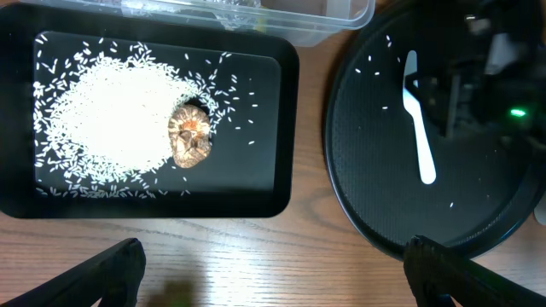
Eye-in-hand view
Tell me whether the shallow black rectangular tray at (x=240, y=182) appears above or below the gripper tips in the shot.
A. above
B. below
A. above
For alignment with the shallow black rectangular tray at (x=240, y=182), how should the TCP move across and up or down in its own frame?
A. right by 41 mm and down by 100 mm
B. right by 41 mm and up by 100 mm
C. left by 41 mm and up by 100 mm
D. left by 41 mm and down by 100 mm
D. left by 41 mm and down by 100 mm
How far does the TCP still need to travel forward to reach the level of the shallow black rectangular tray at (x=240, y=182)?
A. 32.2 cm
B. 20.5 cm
B. 20.5 cm
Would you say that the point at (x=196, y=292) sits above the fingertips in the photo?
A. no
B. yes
A. no
